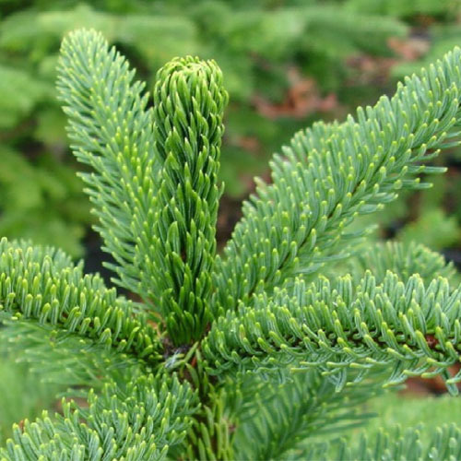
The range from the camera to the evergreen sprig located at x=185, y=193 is 34.0 cm.
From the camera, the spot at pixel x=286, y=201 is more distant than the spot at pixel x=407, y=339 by 7.4 cm.
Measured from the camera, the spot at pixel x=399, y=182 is 35.1 cm away.
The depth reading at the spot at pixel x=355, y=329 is 31.1 cm.
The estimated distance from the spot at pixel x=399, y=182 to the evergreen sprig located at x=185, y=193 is 8.2 cm.
